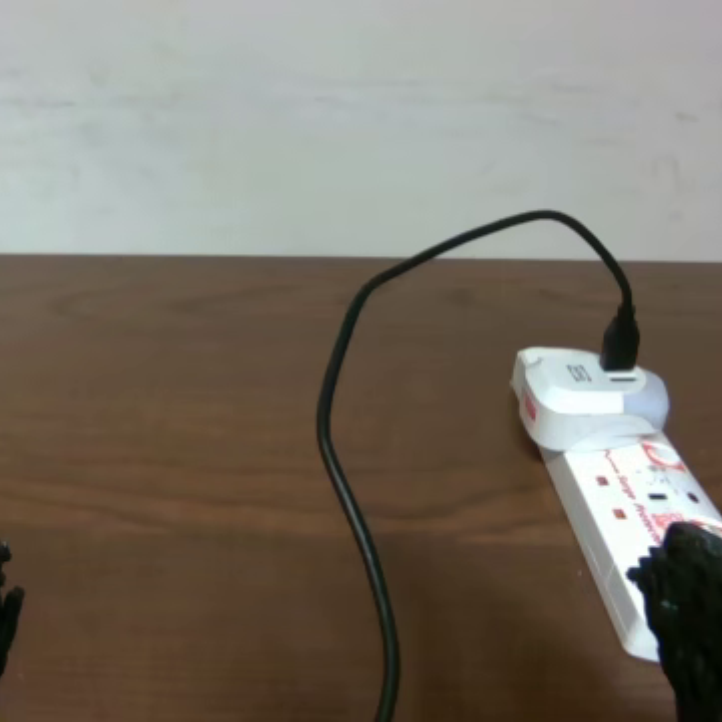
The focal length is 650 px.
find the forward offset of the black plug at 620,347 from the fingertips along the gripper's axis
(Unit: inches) 9.4 in
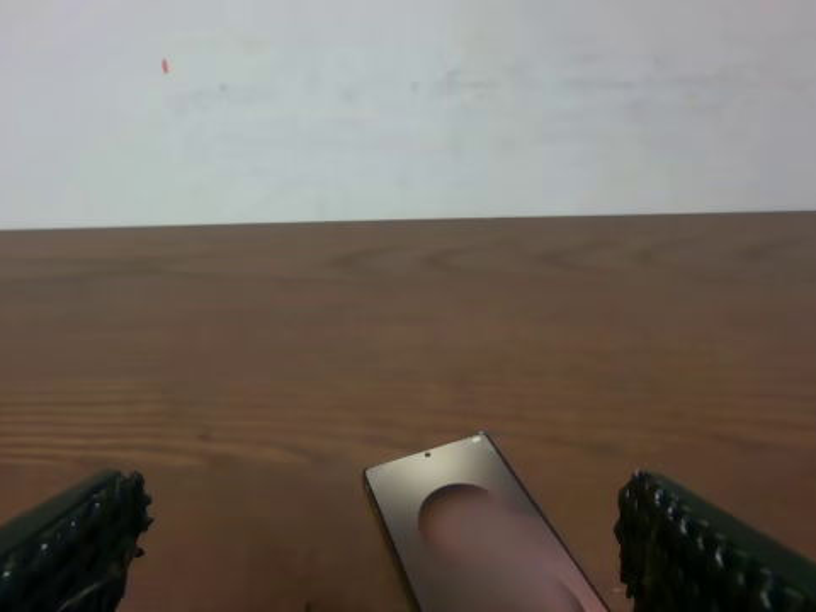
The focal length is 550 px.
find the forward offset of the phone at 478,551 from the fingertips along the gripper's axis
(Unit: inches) 4.3 in
